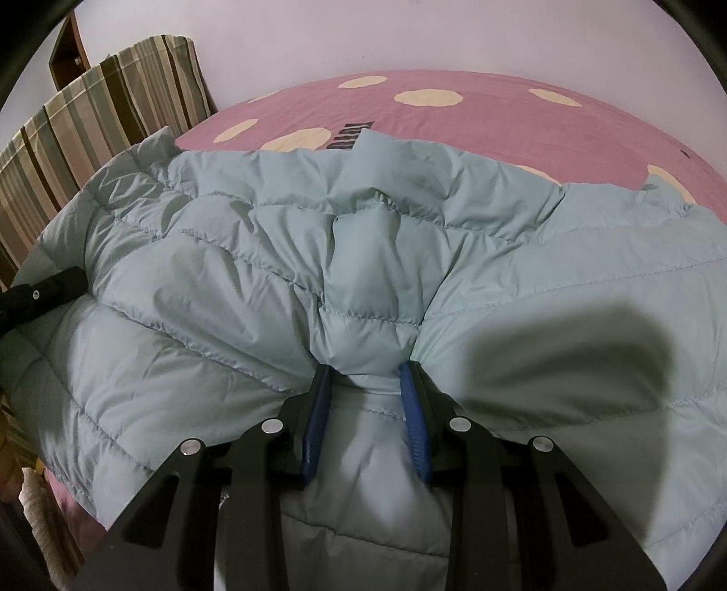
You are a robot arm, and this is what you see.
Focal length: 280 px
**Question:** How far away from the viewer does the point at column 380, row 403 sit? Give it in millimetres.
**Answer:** 105 millimetres

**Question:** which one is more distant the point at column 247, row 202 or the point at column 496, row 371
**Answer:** the point at column 247, row 202

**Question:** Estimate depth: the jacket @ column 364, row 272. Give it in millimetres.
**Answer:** 114 millimetres

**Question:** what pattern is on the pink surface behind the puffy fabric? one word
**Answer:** Dots

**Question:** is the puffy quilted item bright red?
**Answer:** No, it's a pale grey-blue.

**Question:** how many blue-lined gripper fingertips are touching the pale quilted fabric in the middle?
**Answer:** Two blue-lined fingertips are touching it.

